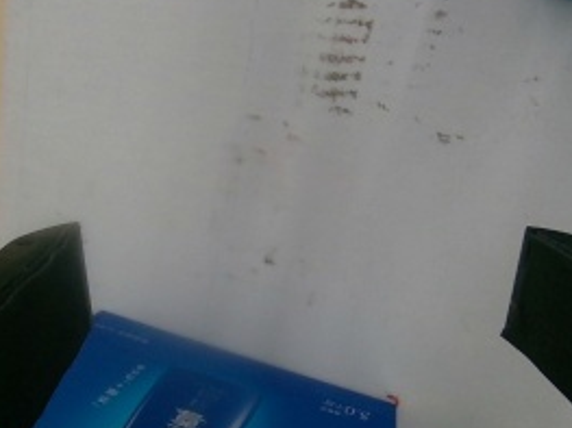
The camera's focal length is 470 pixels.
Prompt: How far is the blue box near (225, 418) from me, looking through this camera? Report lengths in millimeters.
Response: ~282 mm

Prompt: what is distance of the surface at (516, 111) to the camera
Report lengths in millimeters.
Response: ~302 mm

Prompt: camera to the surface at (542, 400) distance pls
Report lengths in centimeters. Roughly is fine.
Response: ~32 cm

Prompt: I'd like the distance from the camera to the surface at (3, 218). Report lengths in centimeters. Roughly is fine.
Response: ~39 cm

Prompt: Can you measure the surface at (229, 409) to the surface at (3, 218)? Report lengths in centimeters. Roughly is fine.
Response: ~26 cm

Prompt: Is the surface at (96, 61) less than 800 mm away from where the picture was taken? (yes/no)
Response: Yes

